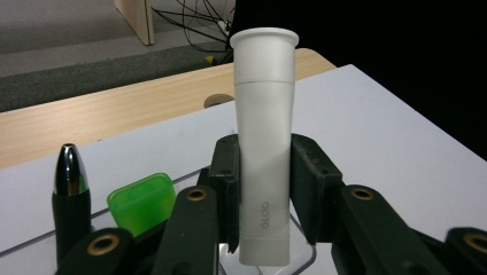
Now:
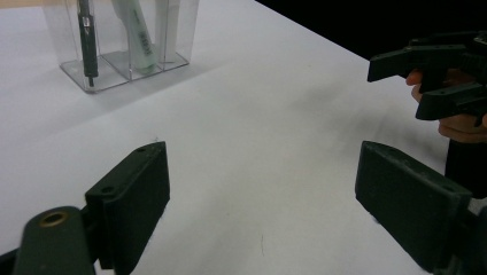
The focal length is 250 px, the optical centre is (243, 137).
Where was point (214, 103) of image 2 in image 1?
out of view
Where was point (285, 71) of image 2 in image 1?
out of view
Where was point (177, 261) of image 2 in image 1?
out of view
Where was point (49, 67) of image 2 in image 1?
out of view
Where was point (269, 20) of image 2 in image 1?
[396, 125]
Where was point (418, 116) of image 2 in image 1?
moved
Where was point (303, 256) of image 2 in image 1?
out of view
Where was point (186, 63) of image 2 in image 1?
out of view
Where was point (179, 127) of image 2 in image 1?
out of view
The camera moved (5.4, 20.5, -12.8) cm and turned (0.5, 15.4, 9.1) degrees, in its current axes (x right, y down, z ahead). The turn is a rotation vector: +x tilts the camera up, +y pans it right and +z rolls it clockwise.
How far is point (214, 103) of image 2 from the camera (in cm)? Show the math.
Match in image 1: out of view, so can't triangulate
Estimated depth ≈ 27.0 cm
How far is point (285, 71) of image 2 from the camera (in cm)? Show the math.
Match in image 1: out of view, so can't triangulate
Estimated depth ≈ 36.7 cm
